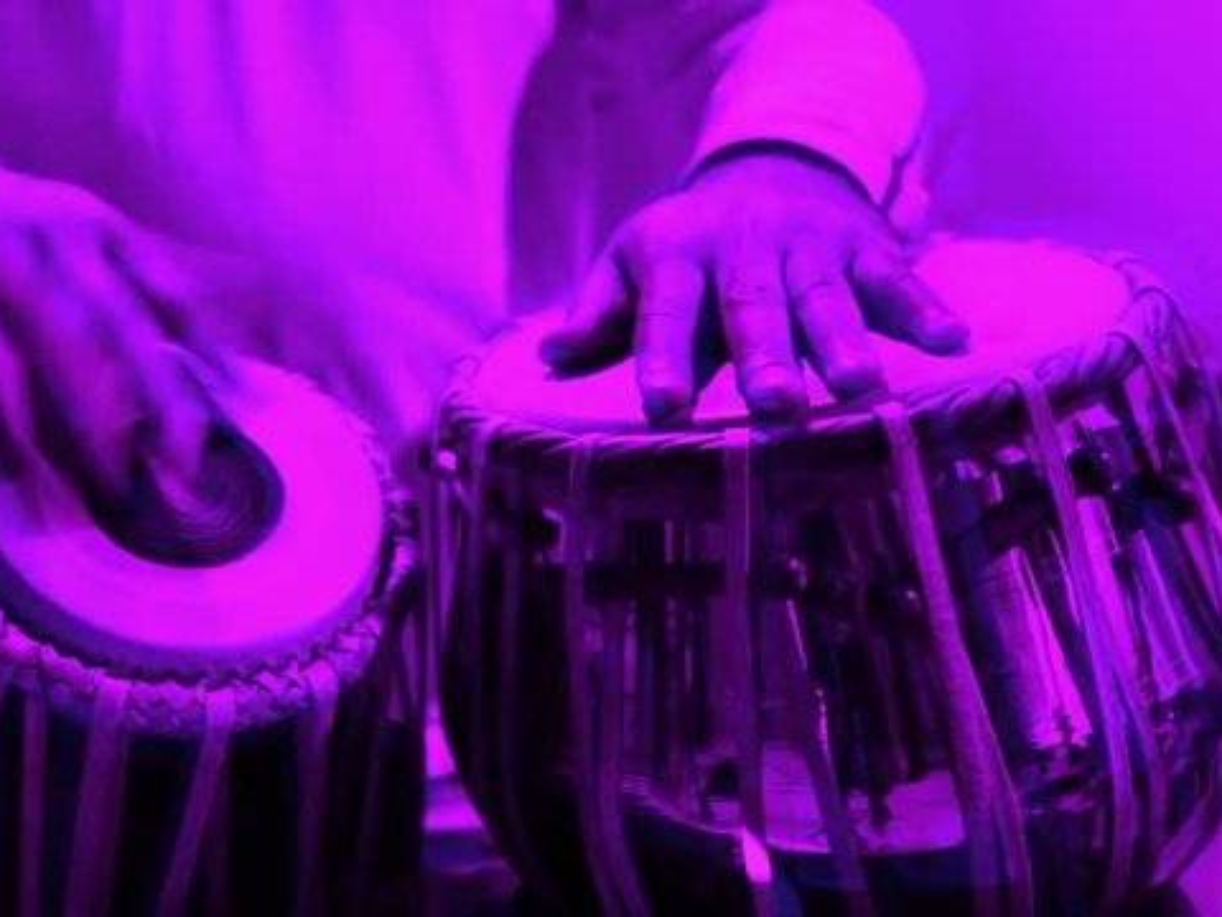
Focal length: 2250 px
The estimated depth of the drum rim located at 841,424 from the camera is 64.6 cm.
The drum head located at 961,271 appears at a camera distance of 74.5 cm.
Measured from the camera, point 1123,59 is 79.2 cm away.
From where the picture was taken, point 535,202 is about 86.2 cm away.
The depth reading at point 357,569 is 72.1 cm.
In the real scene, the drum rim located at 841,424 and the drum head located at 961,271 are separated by 12.6 cm, point to point.
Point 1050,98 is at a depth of 79.5 cm.
